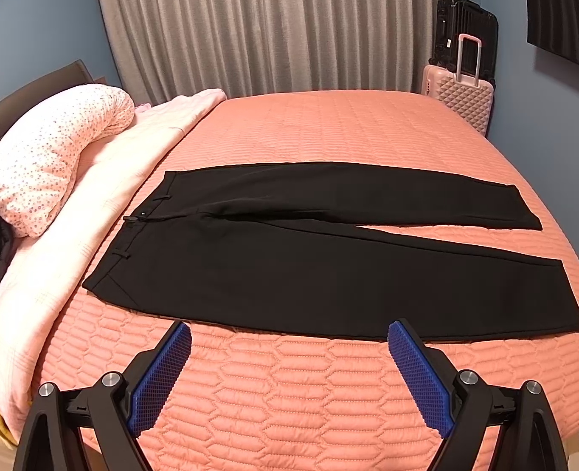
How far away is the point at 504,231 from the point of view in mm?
391

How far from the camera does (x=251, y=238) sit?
42.4cm

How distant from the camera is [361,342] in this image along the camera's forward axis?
29.0 centimetres

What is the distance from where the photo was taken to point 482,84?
3.263 feet

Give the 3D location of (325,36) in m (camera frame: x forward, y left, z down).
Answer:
(1.246, -0.210, -1.197)

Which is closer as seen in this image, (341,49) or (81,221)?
(81,221)

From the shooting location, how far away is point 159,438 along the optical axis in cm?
21.2

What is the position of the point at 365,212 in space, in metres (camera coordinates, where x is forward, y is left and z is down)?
(0.439, -0.130, -0.040)

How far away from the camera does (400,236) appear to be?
1.310 ft

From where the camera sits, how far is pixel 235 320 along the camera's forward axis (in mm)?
323

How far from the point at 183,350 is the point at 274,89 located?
1.687m

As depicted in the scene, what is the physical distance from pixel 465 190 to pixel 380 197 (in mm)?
211

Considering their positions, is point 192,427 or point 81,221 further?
point 81,221

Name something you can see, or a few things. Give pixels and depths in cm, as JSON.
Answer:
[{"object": "pink blanket", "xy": [90, 205], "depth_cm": 53.2}, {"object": "bed", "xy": [310, 413], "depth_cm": 23.6}]

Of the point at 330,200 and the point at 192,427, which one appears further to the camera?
the point at 330,200

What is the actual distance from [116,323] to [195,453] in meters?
0.238

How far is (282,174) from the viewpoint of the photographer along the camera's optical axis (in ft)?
1.800

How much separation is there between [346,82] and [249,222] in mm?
1454
